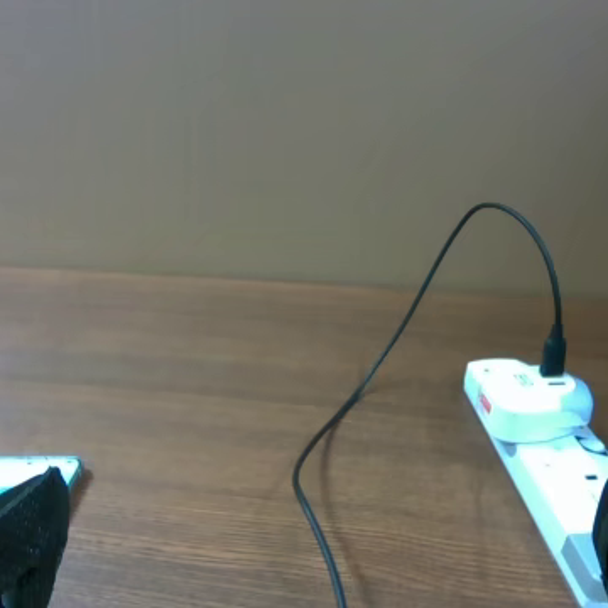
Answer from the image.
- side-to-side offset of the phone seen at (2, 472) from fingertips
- 0.21 m to the left
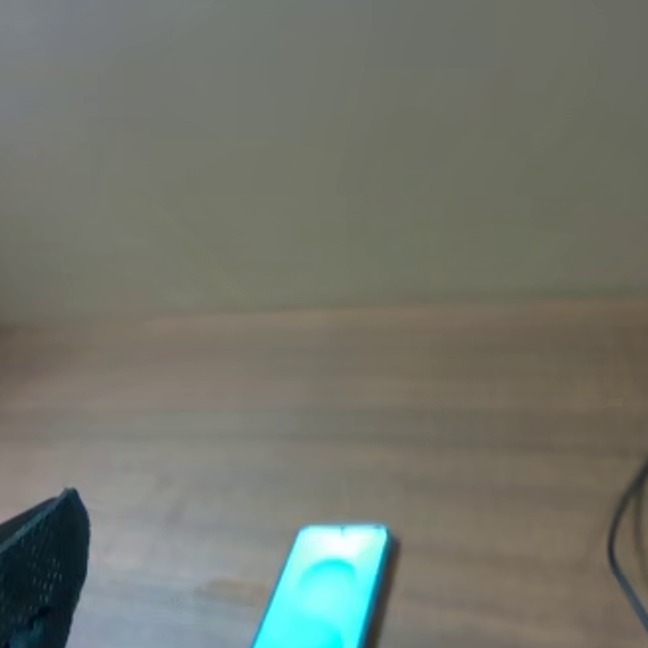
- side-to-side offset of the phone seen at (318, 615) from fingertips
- 0.05 m to the left
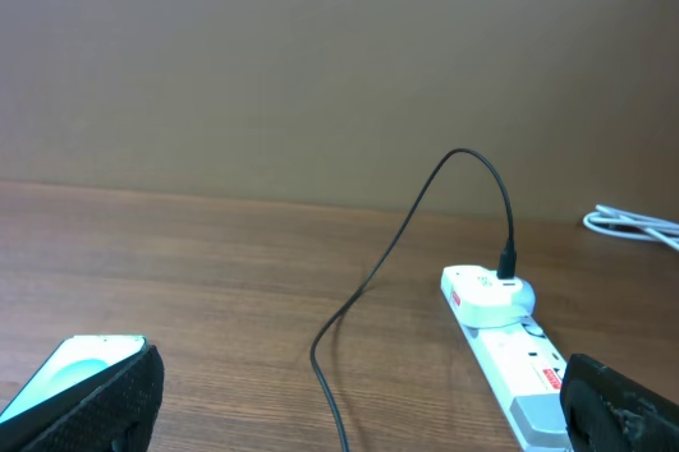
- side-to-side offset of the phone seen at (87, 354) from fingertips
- 0.22 m to the left
